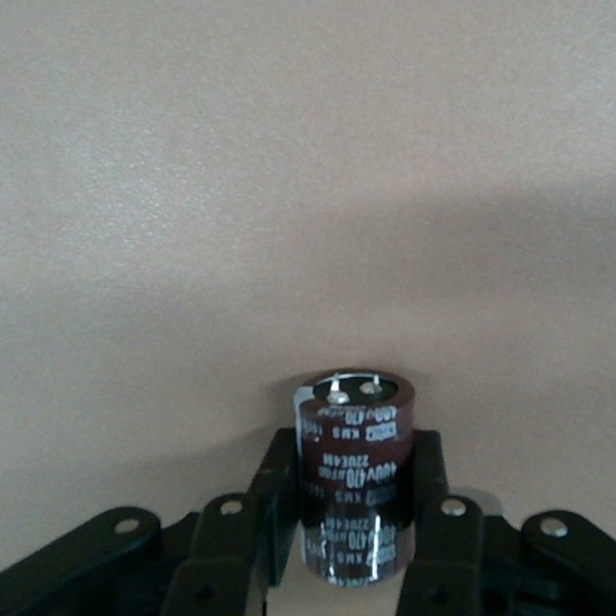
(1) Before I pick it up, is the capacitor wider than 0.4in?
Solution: yes
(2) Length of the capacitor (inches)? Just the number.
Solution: 2.0
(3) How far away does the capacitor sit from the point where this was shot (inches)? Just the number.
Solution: 5.0
